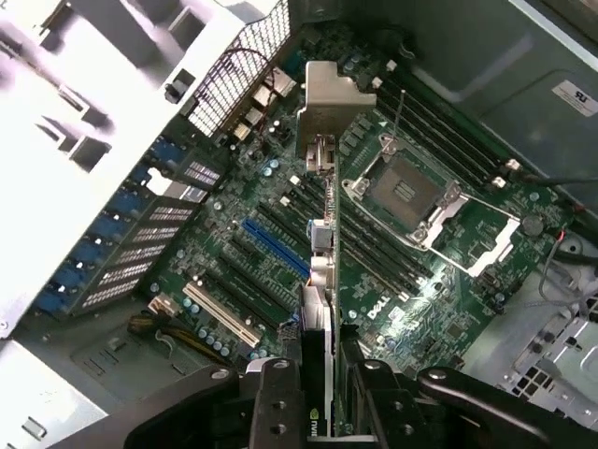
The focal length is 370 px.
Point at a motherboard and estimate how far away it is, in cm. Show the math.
Pixel: (422, 290)
Edge pixels: (221, 138), (474, 338)
Size in the image = √((474 - 221)² + (338 - 138)²) = 323 px
Actual size ≈ 30.4 cm
Distance = focal length · actual size / size in the image = 370 · 30.4 / 323 = 34.8 cm
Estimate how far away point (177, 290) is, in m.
0.357
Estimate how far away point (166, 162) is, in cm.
24.7
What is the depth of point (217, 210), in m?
0.356
